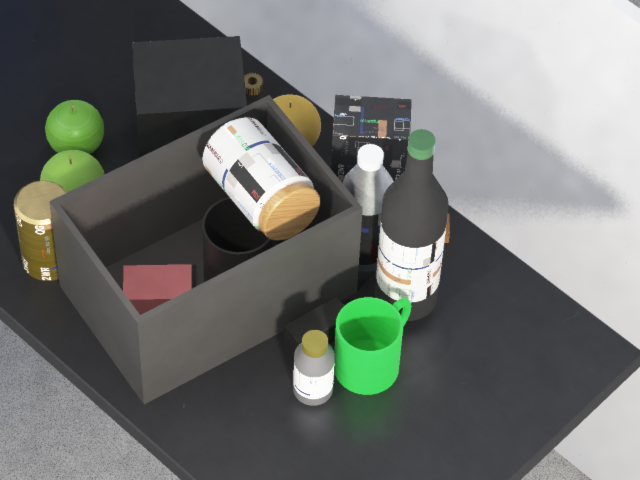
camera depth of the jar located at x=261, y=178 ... 2.45 m
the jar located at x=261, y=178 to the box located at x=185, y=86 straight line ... 0.27 m
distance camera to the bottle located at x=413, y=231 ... 2.43 m
